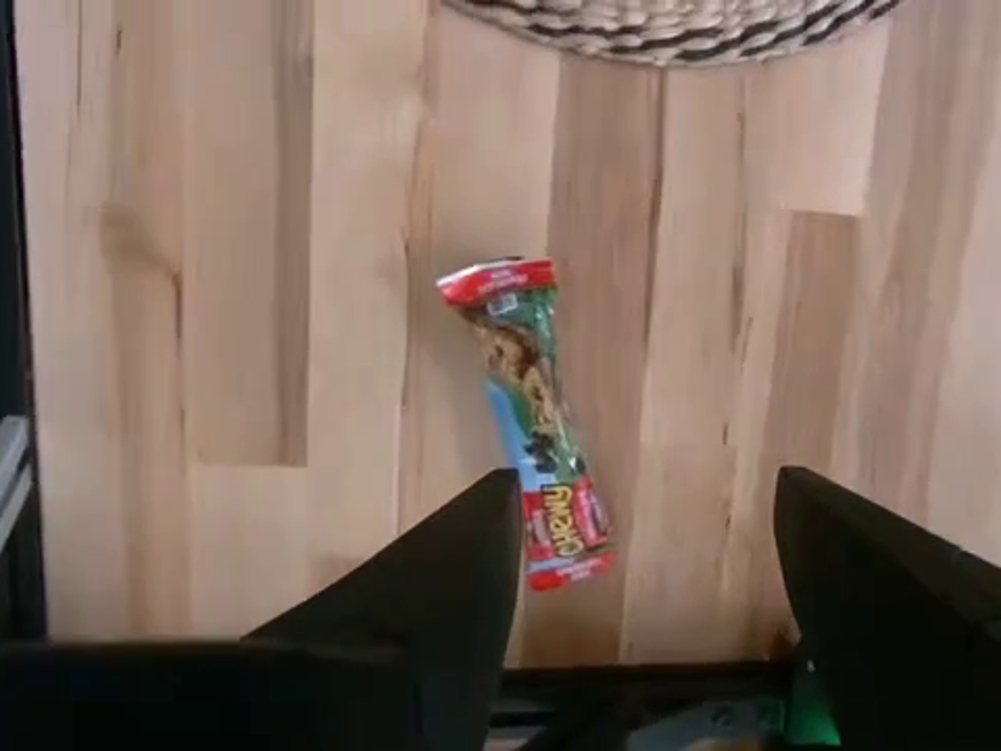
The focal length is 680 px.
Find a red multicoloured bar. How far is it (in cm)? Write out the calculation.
Pixel: (536, 457)
Endpoints: (491, 261), (587, 576)
Span in pixels = √((587 − 491)² + (576 − 261)²) = 329 px
Physical span ≈ 13.0 cm
Distance = focal length × physical span / span in pixels = 680 × 13.0 / 329 = 26.9 cm
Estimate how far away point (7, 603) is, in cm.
24.0
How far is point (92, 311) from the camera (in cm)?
23.2
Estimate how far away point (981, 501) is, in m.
0.30
